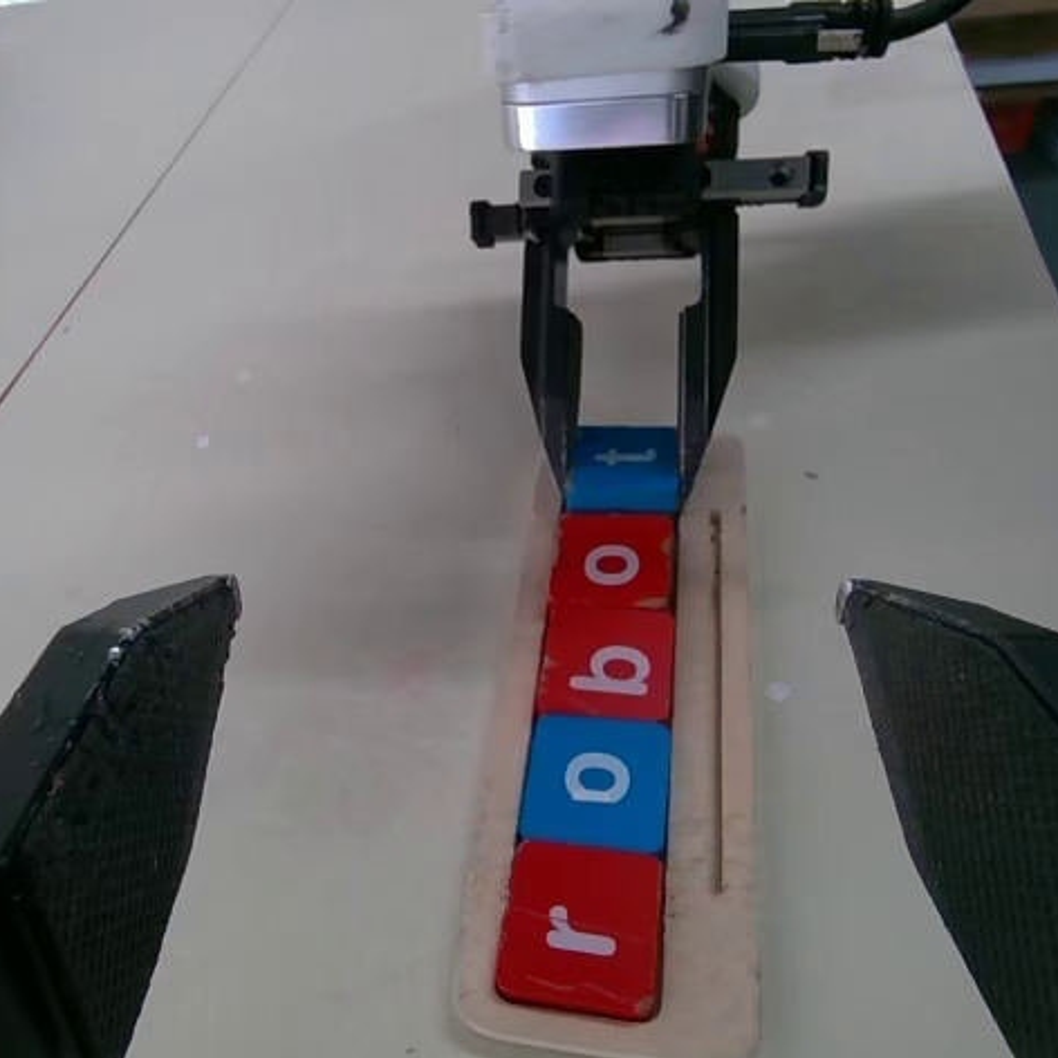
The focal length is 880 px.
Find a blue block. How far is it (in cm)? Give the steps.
Location: (597, 783)
Endpoints: (528, 776), (667, 789)
Span in pixels = √((667 − 528)² + (789 − 776)²) = 140 px
Physical span ≈ 3.0 cm
Depth = focal length × physical span / span in pixels = 880 × 3.0 / 140 = 18.9 cm
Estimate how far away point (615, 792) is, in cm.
19.1
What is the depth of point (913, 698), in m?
0.086
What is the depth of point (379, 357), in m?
0.311
